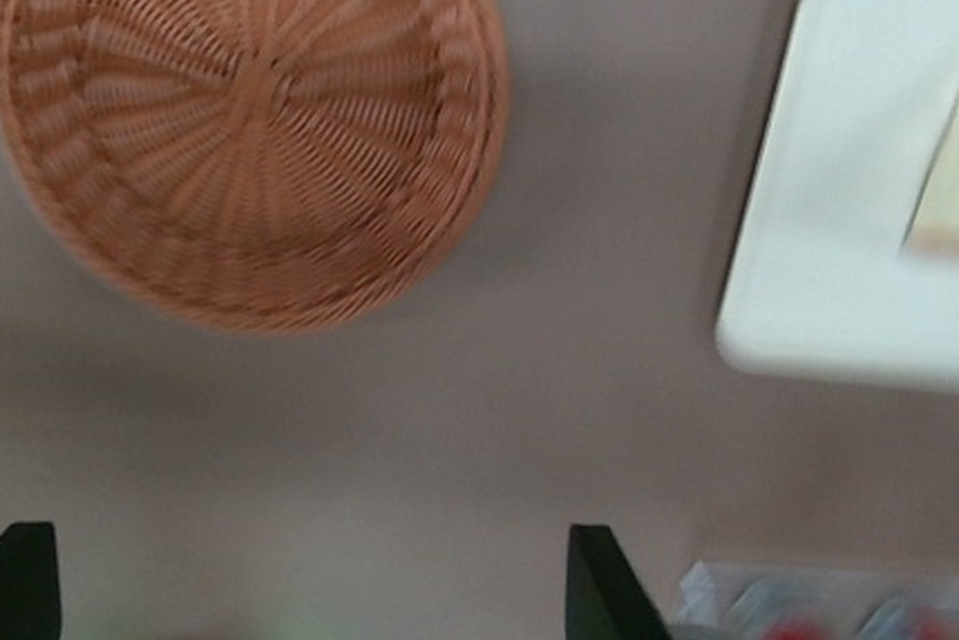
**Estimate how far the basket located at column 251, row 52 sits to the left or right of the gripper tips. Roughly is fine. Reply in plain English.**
The lateral move that lines the hand up with the basket located at column 251, row 52 is 0.07 m left.

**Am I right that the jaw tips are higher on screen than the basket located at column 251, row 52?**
Nope.

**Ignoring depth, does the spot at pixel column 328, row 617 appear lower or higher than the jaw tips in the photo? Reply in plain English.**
The spot at pixel column 328, row 617 is lower in the photo.

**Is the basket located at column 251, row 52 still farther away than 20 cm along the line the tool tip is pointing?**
yep

